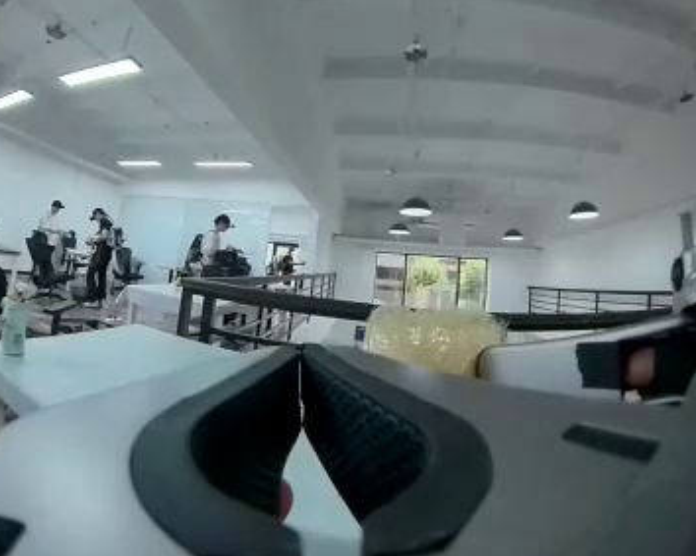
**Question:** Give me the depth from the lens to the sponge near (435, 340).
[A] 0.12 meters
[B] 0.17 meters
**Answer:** B

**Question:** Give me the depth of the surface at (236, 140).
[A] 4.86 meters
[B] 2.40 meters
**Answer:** A

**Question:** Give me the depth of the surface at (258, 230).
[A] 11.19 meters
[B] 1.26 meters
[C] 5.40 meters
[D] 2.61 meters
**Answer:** C

